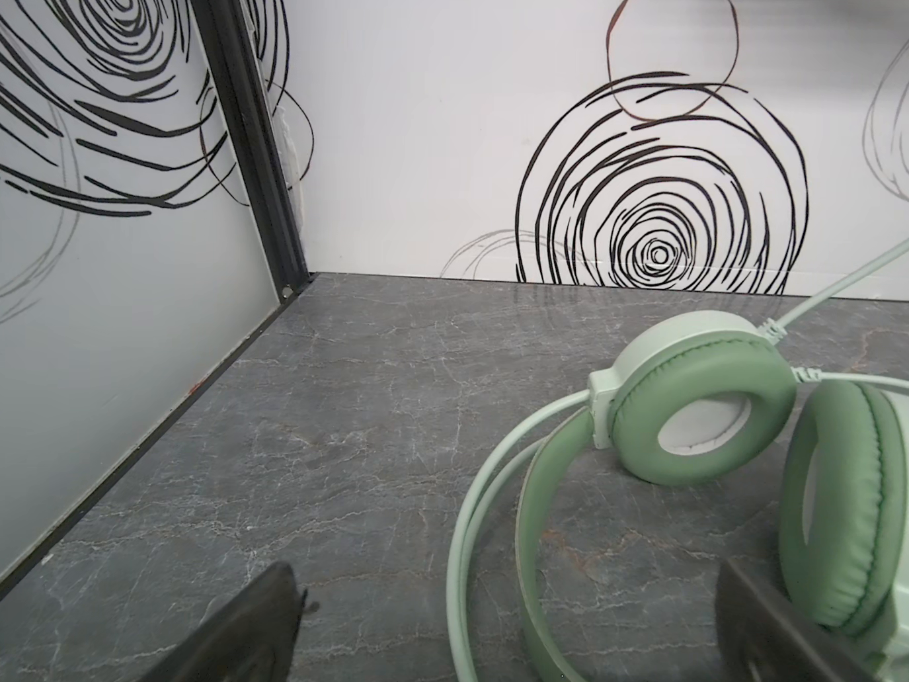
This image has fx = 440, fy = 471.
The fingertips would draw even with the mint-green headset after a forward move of 5.4 centimetres.
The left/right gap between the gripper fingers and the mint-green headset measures 14.0 centimetres right.
